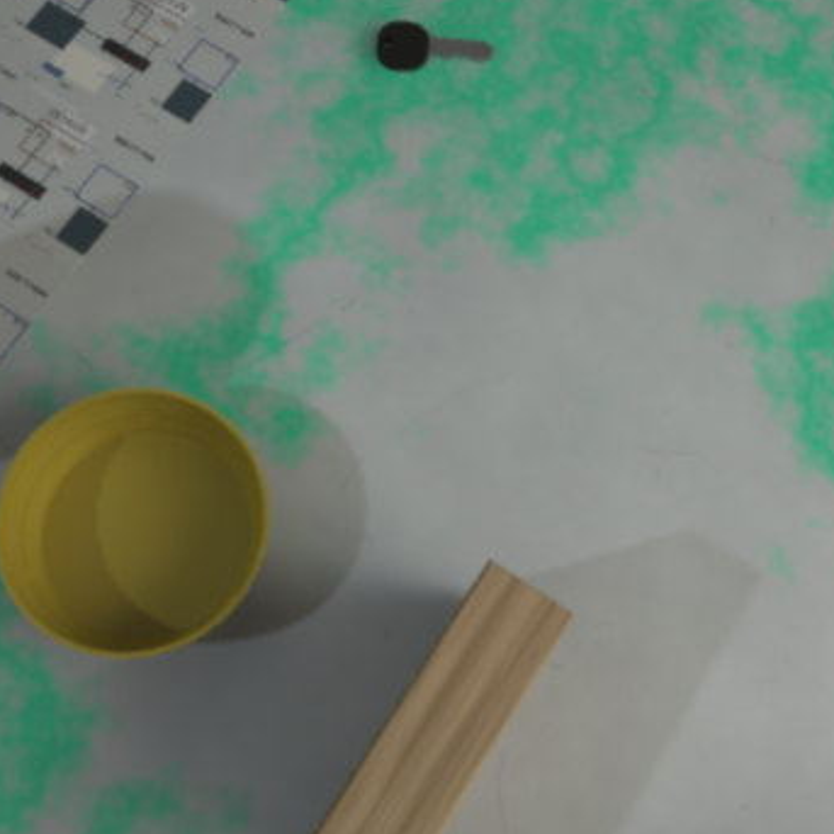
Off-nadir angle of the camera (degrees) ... 18
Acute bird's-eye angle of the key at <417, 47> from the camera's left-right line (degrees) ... 5
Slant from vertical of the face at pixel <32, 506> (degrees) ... 18
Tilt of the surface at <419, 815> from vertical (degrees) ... 90
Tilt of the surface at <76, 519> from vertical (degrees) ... 90
